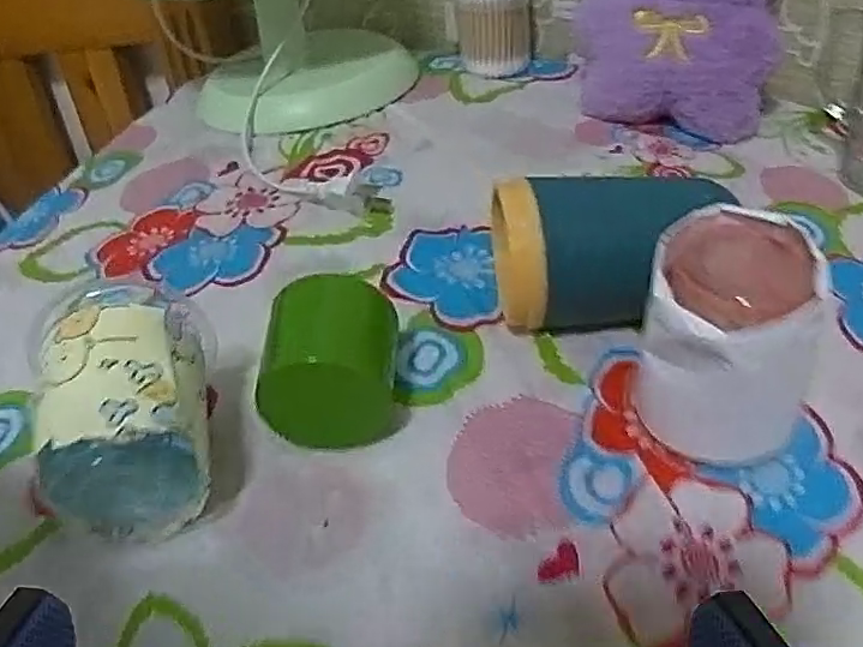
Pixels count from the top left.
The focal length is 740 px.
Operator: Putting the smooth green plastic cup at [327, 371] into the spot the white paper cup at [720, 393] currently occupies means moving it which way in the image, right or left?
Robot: Right
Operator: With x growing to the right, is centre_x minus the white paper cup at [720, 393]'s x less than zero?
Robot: Yes
